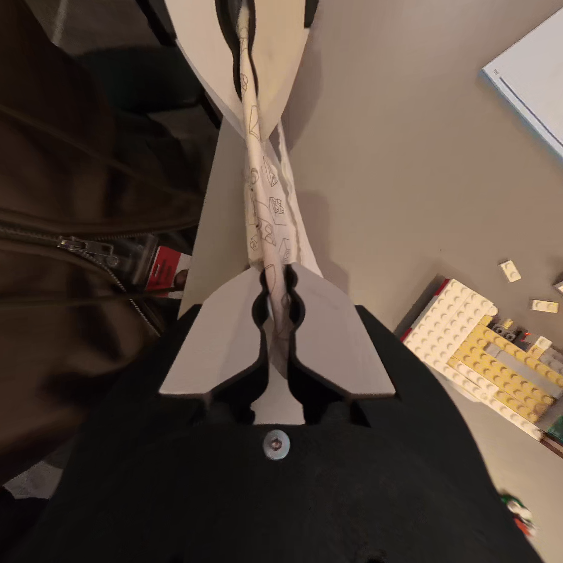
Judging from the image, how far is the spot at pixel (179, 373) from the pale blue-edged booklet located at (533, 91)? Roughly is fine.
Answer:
The actual distance between the spot at pixel (179, 373) and the pale blue-edged booklet located at (533, 91) is close to 31 centimeters.
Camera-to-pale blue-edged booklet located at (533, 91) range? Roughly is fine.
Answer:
The pale blue-edged booklet located at (533, 91) appears at a camera distance of 19 centimeters.
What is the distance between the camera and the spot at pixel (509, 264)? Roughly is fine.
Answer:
The distance between the lens and the spot at pixel (509, 264) is 19 centimeters.
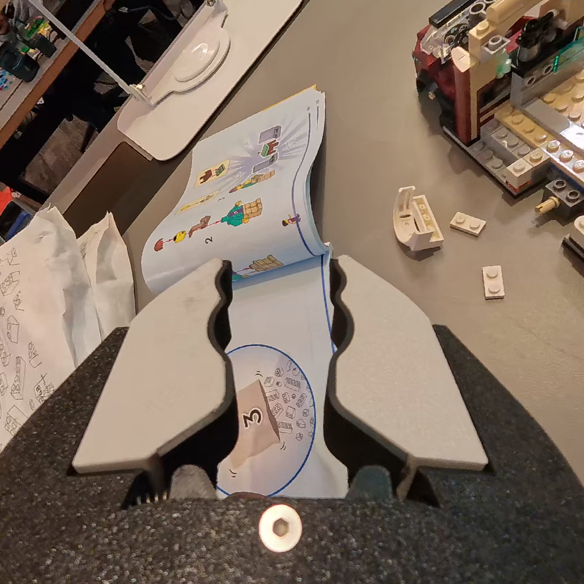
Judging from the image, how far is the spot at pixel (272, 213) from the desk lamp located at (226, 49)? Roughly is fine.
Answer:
The actual distance between the spot at pixel (272, 213) and the desk lamp located at (226, 49) is close to 27 centimeters.
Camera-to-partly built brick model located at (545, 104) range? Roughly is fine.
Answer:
The partly built brick model located at (545, 104) appears at a camera distance of 18 centimeters.
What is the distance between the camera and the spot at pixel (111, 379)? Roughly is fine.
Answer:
The distance between the lens and the spot at pixel (111, 379) is 8 centimeters.
